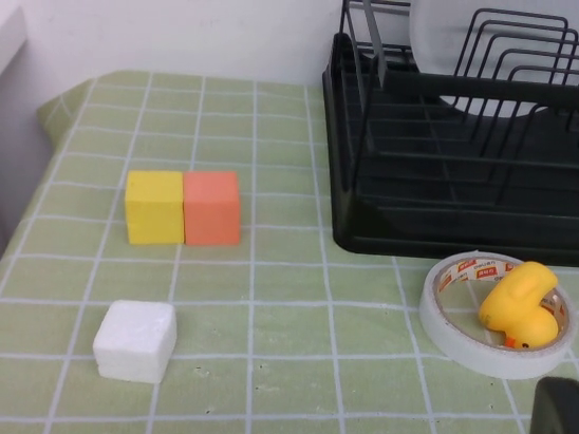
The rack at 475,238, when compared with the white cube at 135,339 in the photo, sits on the right.
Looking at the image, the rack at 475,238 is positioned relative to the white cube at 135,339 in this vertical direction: up.
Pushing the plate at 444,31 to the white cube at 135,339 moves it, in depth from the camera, closer
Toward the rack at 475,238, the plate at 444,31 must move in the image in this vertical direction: down.
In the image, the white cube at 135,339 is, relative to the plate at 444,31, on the left.
